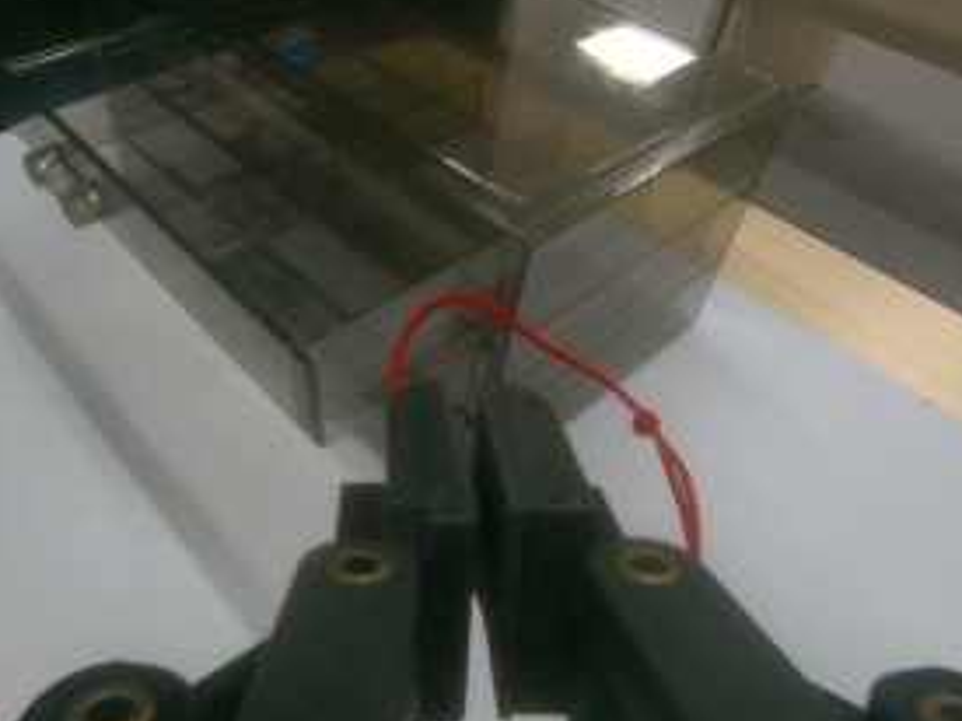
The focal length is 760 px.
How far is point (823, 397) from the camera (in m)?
0.293
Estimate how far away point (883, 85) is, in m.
1.900
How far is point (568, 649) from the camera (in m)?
0.077
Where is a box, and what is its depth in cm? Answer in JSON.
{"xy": [383, 148], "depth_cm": 22.2}
